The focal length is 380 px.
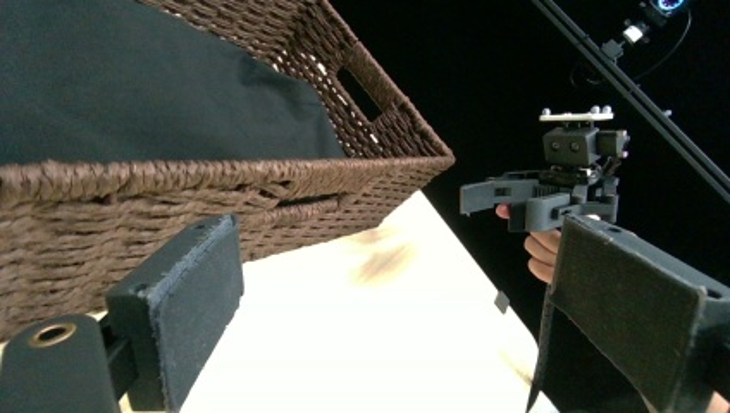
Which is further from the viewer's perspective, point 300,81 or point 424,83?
point 424,83

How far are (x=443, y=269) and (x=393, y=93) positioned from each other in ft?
0.768

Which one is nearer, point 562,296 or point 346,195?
point 562,296

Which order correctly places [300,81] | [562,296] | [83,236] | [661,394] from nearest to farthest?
[661,394] → [562,296] → [83,236] → [300,81]

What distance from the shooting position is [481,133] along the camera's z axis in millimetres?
1342

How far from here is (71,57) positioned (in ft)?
0.705

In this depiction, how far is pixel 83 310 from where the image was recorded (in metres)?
0.183

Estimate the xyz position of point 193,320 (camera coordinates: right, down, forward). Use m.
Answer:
(-0.033, 0.022, 0.071)

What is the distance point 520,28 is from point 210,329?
1377 mm

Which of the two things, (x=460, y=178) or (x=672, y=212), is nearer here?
(x=672, y=212)

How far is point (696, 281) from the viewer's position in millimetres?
63

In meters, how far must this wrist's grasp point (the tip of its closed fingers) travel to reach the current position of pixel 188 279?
0.062

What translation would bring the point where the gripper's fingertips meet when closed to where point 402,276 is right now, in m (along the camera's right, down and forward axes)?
(0.031, 0.070, 0.303)

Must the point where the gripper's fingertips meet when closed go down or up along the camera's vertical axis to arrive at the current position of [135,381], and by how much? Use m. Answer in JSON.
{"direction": "down", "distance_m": 0.022}

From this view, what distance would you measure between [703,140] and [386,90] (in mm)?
1097

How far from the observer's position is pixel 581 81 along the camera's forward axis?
1143 mm

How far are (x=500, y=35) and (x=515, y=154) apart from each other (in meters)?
0.398

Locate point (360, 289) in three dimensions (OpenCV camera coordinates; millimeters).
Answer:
(-4, 79, 356)

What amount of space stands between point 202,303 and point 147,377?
16 millimetres

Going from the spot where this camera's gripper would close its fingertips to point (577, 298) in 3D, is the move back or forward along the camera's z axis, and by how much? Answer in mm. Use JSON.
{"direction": "back", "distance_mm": 23}

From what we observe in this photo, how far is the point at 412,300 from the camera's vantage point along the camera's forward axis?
40.1 centimetres

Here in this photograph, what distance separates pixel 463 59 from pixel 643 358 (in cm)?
139.6

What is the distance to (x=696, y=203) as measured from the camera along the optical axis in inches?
41.55

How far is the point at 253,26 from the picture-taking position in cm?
41.8

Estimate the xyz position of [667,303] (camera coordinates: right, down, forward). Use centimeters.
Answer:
(5.4, 1.7, 6.6)

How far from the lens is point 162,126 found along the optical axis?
237 mm

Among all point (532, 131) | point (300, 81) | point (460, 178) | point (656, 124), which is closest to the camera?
point (300, 81)
